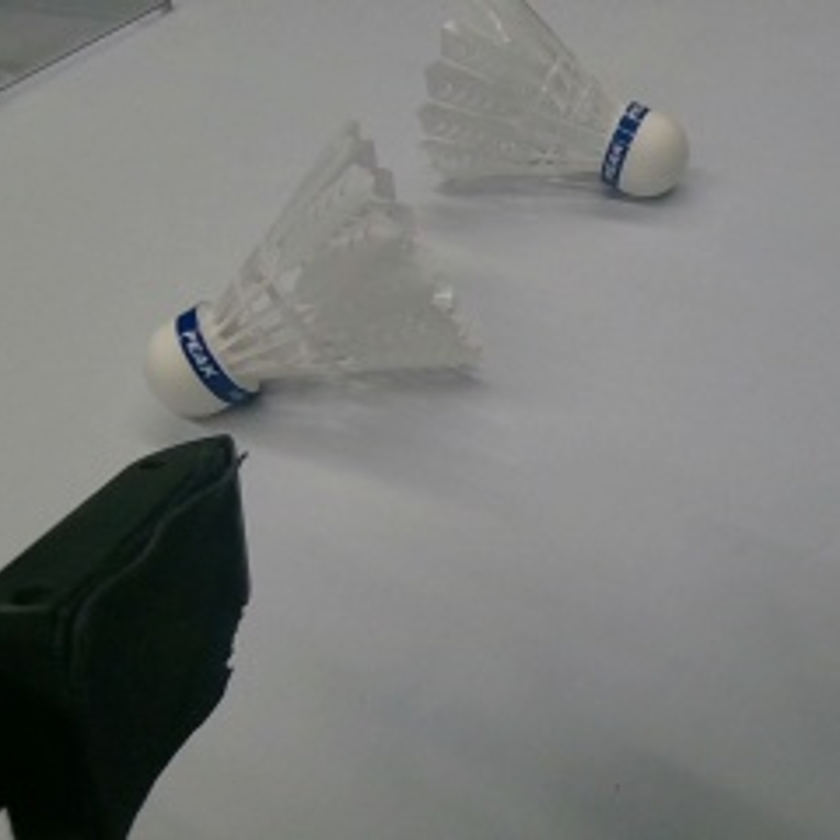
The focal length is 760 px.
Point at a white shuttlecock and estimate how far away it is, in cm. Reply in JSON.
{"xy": [519, 113], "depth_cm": 23.0}
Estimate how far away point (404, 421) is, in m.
0.190
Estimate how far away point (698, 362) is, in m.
0.193
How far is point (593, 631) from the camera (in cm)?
14.6
